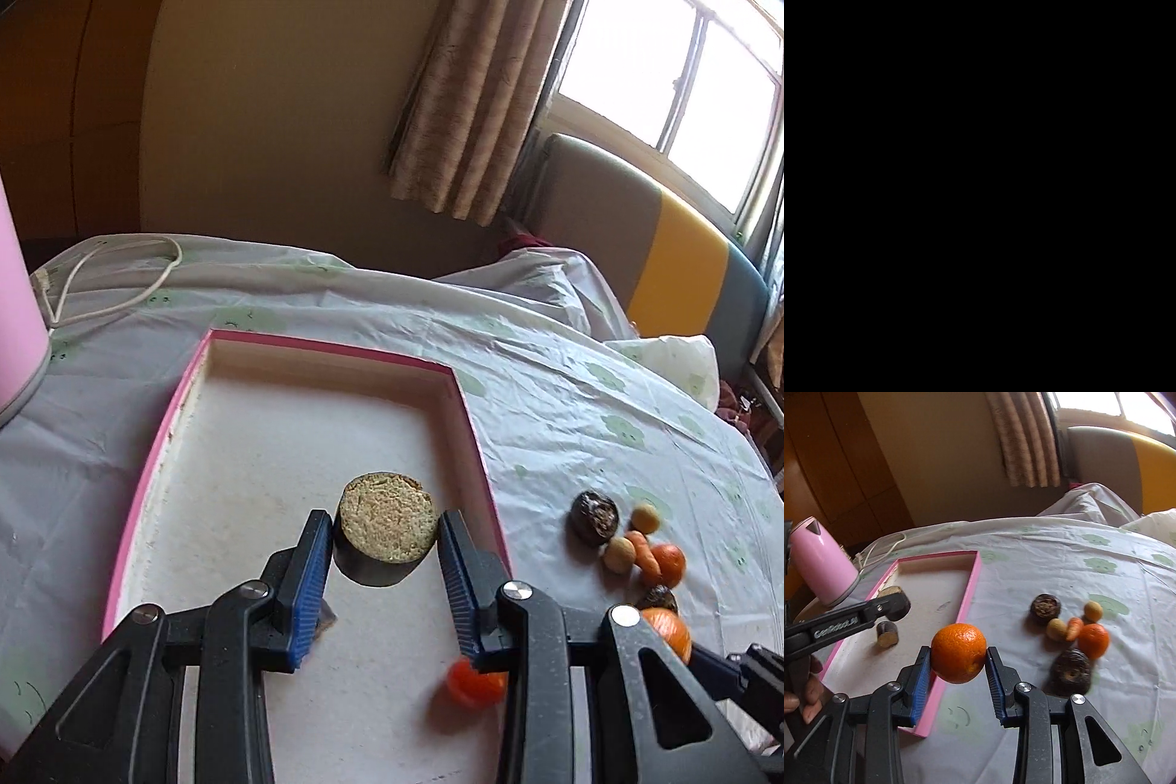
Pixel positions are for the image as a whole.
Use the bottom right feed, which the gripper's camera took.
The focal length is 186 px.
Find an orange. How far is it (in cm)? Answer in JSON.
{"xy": [958, 648], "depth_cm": 10.9}
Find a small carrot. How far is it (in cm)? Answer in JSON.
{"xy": [1074, 627], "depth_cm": 17.6}
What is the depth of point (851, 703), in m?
0.066
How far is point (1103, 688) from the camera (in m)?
0.134
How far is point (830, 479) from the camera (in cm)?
88.1
